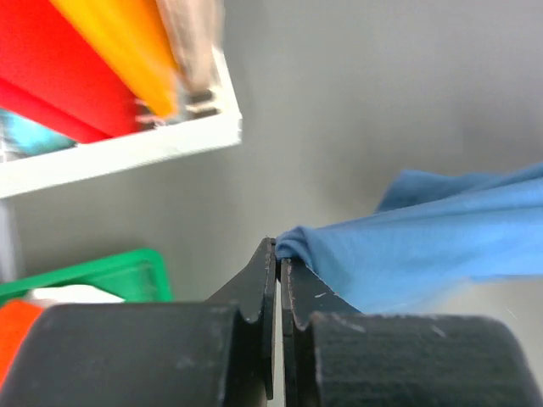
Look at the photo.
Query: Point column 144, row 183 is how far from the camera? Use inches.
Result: Approximately 16.8 inches.
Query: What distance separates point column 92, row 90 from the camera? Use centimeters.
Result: 32.0 centimeters.
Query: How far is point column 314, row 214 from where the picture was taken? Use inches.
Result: Point column 314, row 214 sits about 17.6 inches away.
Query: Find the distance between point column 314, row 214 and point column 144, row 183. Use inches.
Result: approx 8.9 inches
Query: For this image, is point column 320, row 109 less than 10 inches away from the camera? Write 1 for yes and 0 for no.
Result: 0
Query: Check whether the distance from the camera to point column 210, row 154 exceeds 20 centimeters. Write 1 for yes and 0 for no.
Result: 1
